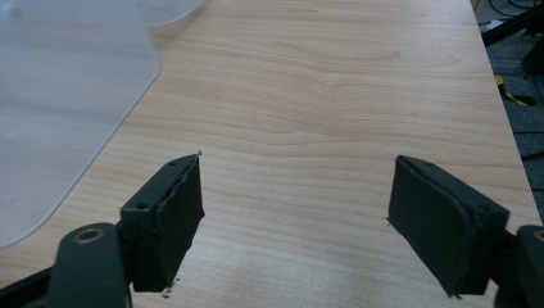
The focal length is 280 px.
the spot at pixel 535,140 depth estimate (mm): 836
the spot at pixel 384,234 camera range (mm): 136
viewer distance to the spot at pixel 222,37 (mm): 251
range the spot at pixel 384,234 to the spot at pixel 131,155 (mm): 155
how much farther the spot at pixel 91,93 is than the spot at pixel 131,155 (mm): 39
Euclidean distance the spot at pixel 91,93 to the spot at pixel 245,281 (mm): 189
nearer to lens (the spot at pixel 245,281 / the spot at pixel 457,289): spot at pixel 457,289
